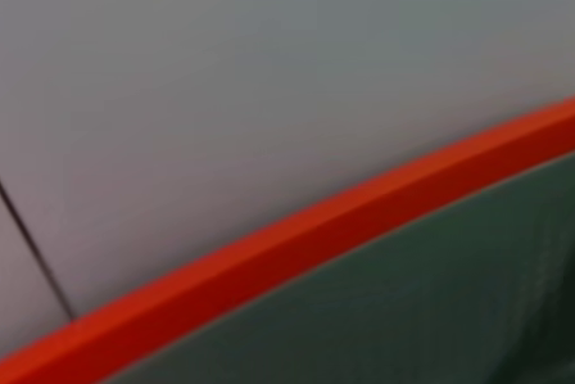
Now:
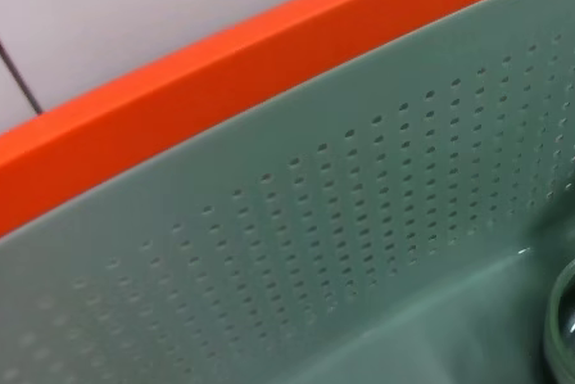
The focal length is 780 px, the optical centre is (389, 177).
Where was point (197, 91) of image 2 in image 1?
[210, 297]
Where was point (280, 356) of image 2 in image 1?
out of view
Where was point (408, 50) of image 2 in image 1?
[375, 255]
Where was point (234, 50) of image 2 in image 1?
[240, 266]
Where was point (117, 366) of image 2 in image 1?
out of view
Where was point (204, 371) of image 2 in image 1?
out of view
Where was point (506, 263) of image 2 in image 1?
out of view
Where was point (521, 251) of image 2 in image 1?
out of view
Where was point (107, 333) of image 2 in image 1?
out of view
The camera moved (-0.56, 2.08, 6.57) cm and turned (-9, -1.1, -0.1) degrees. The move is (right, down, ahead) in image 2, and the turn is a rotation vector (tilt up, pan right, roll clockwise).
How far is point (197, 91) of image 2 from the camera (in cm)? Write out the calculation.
Match in image 1: (210, 297)
Lens distortion: small
With the camera's turn undone = (210, 297) rotated by (9, 1.1, 0.1) degrees = (228, 173)
Shift in y = 173 - 91 = 82 px
Pixels from centre = 173 - 177 = -4 px
Depth = (focal length * move down - pixels from centre * move ahead) / shift = (780 * 2.08 - (-4) * 6.57) / 82 = (1622.4 - (-26.28)) / 82 = 1648.68 / 82 = 20.1 cm
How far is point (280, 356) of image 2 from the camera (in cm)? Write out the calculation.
Match in image 1: out of view, so can't triangulate
Depth ≈ 32.6 cm
